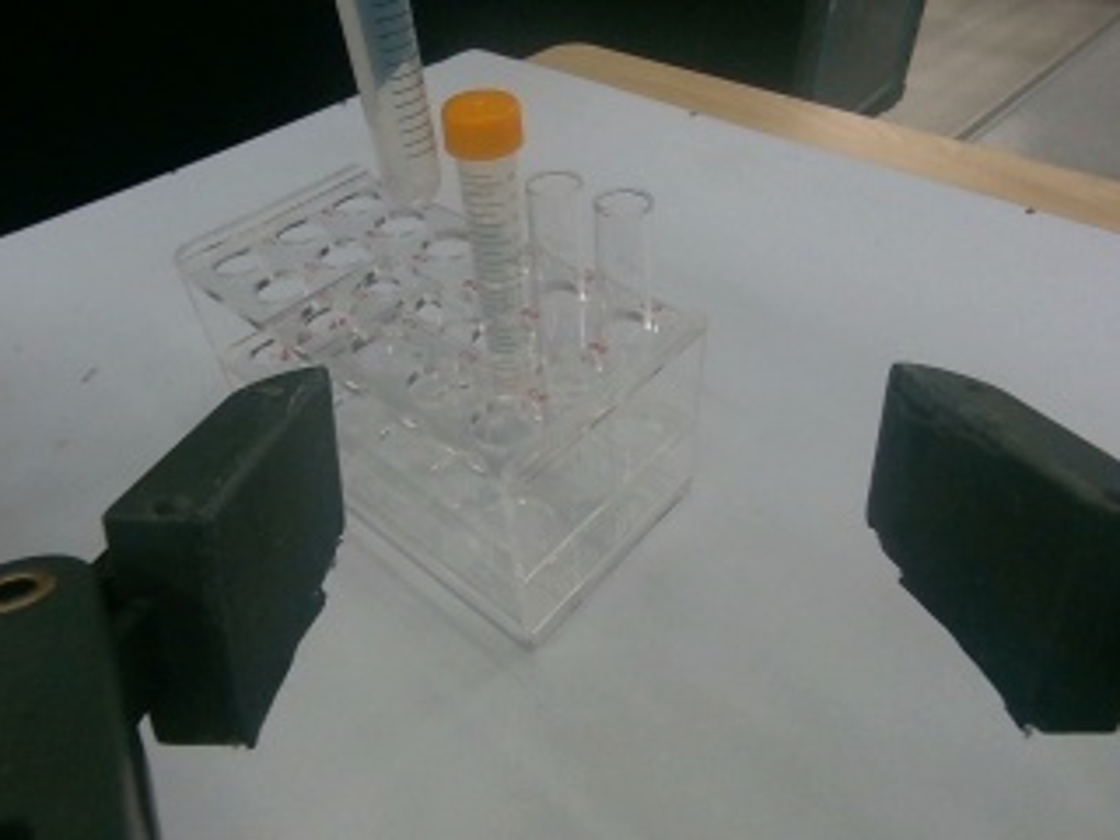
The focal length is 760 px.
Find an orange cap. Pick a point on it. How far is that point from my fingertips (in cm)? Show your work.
Where the fingertips would meet: at (612, 464), depth ≈ 11.2 cm
Orange cap: at (484, 113), depth ≈ 19.4 cm
Forward = object depth - fingertip depth = 19.4 - 11.2 = 8.2 cm
Right of the fingertips ≈ -2.6 cm
Down from the fingertips ≈ -8.5 cm
Straight-line distance = sqrt(forward^2 + right^2 + down^2) = sqrt(8.2^2 + (-2.6)^2 + (-8.5)^2) = 12.1 cm
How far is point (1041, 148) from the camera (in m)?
1.899
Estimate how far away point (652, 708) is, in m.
0.205
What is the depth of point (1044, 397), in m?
0.281
